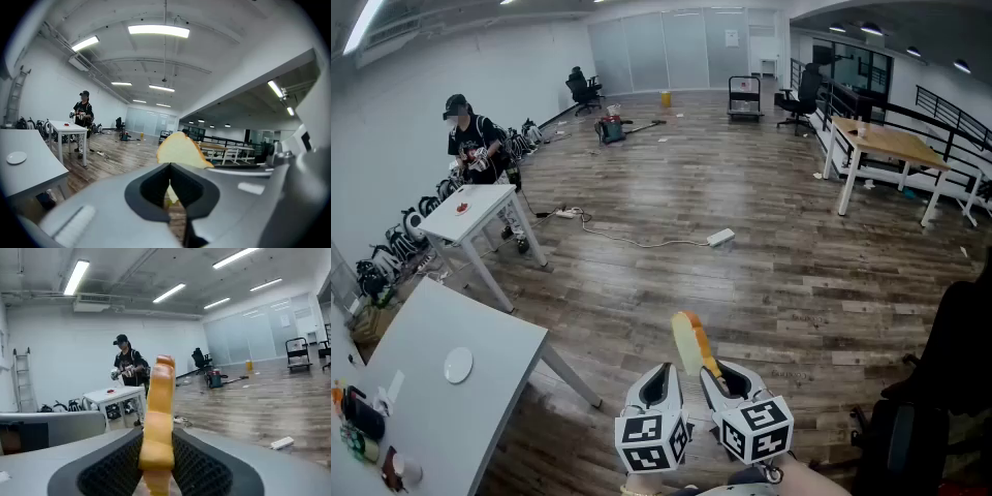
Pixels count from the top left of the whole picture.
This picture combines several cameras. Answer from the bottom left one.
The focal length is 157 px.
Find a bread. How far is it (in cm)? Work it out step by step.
Pixel: (158, 413)
Edges: (143, 426), (173, 426)
Size in the image = 173 - 143 = 30 px
Actual size ≈ 2.1 cm
Distance = focal length * actual size / size in the image = 157 * 2.1 / 30 = 11.0 cm
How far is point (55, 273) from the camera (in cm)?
279.0
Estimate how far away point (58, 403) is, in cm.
318.5
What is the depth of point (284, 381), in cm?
282.7
